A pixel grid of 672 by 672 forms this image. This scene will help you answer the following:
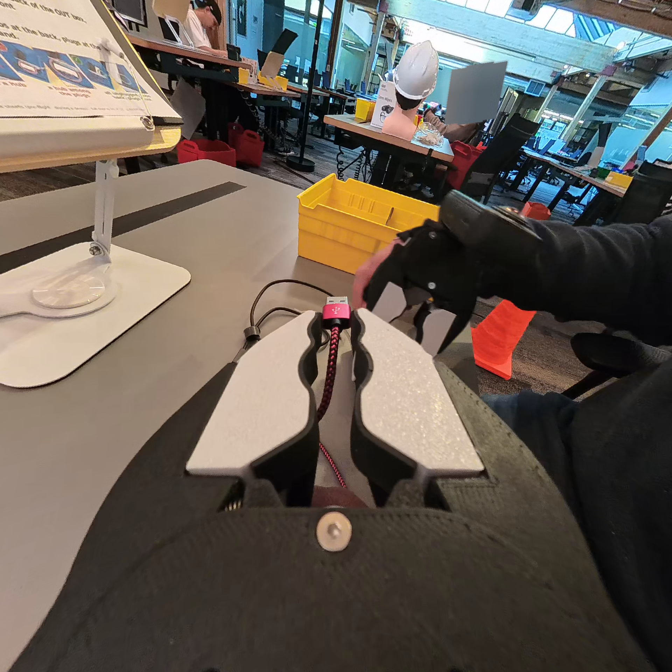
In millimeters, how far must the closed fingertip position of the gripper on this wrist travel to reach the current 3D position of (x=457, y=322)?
161

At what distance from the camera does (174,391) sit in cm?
26.9

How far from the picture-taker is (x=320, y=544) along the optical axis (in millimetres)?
48

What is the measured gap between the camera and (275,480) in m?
0.07

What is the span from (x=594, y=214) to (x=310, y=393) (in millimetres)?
4816

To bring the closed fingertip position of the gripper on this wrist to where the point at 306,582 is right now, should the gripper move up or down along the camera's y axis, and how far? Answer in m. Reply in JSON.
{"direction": "down", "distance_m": 0.048}

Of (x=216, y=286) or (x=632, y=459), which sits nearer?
(x=632, y=459)

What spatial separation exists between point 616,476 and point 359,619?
30.1 centimetres

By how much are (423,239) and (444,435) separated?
20.7 cm

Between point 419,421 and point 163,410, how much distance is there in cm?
25.7

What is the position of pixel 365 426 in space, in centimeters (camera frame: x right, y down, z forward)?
(0.7, 2.3, 7.2)

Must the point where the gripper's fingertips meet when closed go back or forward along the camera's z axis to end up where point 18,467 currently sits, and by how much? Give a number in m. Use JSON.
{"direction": "forward", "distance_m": 0.058}

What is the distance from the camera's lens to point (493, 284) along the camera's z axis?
0.32 meters

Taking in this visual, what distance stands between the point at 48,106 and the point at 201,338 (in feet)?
0.72

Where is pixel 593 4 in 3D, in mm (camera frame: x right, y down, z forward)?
(4231, -5453, 4641)

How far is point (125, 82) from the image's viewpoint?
0.28 m

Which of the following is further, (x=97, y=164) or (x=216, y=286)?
(x=216, y=286)

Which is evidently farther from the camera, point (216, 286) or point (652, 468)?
point (216, 286)

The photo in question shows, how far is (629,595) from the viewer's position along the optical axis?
19.0 cm

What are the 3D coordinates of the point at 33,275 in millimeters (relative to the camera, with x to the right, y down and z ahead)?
(-355, -71, 331)

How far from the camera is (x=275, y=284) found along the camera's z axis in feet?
1.42

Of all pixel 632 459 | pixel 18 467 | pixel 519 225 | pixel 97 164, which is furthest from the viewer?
pixel 97 164

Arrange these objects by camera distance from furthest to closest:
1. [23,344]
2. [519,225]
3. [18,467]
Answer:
[23,344] → [18,467] → [519,225]

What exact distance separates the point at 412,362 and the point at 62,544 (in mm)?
247

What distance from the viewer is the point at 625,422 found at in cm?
24.7

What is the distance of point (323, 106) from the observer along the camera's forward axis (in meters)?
4.99

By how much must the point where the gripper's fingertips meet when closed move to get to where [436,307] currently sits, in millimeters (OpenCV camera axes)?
(94, -17, 122)
